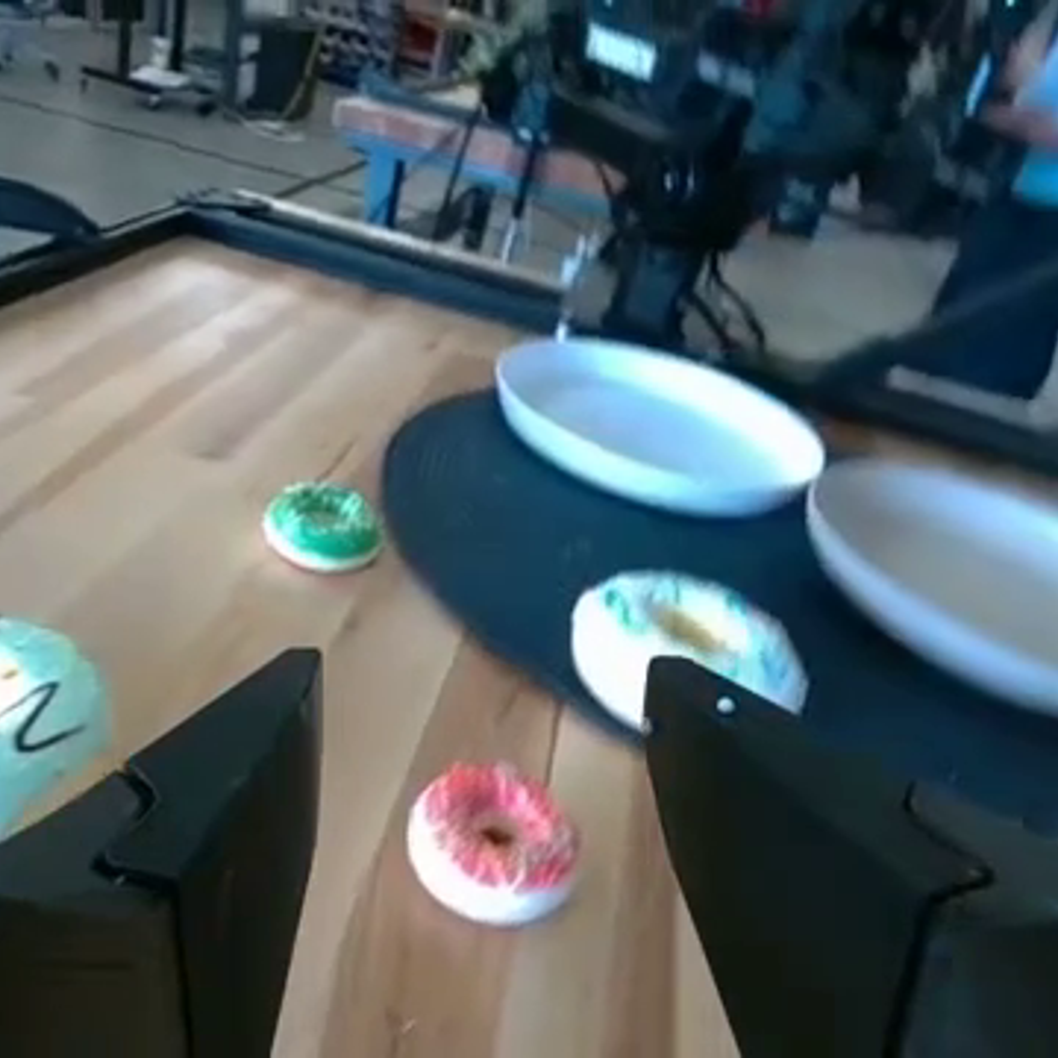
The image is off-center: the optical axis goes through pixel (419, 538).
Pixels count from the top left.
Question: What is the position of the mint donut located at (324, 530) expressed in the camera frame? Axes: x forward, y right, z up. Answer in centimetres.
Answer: (38.9, -3.8, 0.3)

